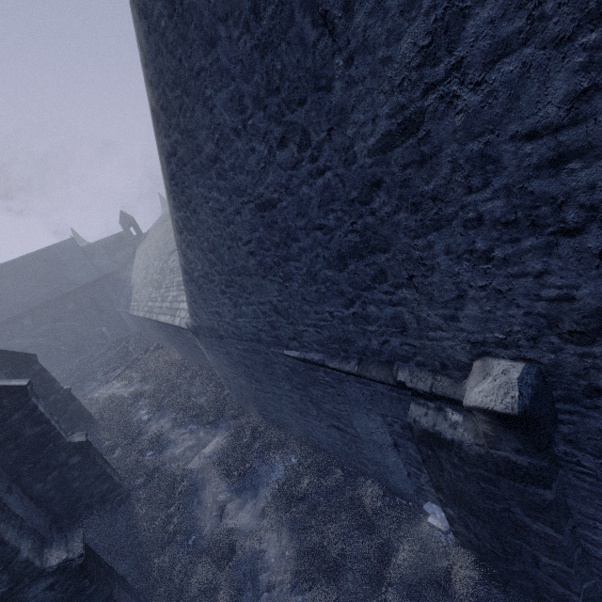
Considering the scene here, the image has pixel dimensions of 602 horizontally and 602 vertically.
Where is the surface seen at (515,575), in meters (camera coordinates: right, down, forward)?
(2.27, 2.89, 3.17)

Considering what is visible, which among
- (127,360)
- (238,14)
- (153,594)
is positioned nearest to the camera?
(238,14)

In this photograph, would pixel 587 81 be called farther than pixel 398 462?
No

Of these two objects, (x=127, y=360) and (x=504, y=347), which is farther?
(x=127, y=360)

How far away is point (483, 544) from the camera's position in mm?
3279

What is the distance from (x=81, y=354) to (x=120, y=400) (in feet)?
80.9

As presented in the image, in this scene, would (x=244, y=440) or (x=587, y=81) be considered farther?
(x=244, y=440)

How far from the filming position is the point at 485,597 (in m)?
3.30

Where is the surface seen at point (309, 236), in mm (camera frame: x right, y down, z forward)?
(96, -692, 3230)

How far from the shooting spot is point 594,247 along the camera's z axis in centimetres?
153

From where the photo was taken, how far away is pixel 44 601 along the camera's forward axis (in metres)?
3.67

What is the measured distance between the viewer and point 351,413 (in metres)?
4.62

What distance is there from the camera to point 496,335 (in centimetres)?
220

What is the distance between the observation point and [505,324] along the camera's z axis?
2102 millimetres

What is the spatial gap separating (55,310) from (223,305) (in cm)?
4090

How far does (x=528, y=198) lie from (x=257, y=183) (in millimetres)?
2570

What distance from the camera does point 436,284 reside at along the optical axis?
93.1 inches

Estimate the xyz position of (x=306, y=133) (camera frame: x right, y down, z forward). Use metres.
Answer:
(0.04, -1.44, 2.58)

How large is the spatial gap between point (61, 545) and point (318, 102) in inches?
240

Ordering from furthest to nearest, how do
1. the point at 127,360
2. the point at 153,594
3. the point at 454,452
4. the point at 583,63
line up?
the point at 127,360
the point at 153,594
the point at 454,452
the point at 583,63

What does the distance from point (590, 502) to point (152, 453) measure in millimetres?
10377

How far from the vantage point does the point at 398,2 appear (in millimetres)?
1626

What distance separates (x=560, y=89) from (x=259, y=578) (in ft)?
21.6
